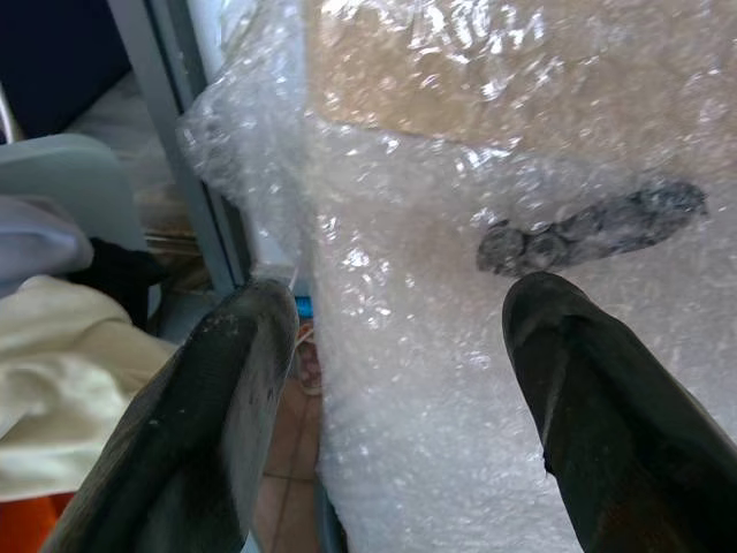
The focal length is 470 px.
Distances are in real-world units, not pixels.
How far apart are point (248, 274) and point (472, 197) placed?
78.4 centimetres

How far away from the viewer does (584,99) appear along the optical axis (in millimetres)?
112

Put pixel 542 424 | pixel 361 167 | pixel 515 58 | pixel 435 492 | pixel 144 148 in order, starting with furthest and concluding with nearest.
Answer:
1. pixel 144 148
2. pixel 435 492
3. pixel 361 167
4. pixel 515 58
5. pixel 542 424

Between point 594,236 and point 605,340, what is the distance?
0.221 feet

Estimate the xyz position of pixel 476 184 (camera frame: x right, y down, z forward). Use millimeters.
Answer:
(28, -25, 130)

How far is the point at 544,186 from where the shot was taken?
126 millimetres

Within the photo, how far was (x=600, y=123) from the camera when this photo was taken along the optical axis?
115 mm

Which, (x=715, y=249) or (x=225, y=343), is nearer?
(x=225, y=343)

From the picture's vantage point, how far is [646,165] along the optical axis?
0.12 m

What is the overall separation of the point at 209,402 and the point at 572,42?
107 millimetres

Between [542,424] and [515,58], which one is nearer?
[542,424]

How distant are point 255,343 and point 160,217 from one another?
3.105 ft

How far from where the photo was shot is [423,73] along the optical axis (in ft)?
0.38

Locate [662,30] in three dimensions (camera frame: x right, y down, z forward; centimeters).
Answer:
(6.3, -5.3, 10.1)

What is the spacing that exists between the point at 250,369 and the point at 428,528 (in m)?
0.20

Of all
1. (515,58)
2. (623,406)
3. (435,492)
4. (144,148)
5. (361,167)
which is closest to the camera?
(623,406)

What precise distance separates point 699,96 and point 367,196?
0.09 m

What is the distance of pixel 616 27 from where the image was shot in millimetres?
103

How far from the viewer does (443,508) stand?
0.21 meters

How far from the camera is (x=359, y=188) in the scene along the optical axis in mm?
141

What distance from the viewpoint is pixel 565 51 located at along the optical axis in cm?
10.7

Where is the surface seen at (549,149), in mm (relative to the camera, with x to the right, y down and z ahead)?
(45, -32, 120)
